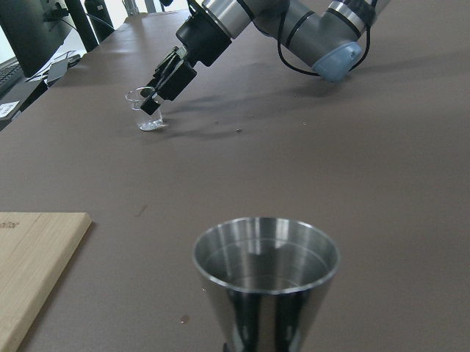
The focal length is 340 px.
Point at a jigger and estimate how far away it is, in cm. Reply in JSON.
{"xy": [266, 269], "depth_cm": 13.7}
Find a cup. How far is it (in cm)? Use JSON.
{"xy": [147, 122], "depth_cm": 58.8}
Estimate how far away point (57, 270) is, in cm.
36.9
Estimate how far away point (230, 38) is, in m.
0.537
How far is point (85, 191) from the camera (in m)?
0.483
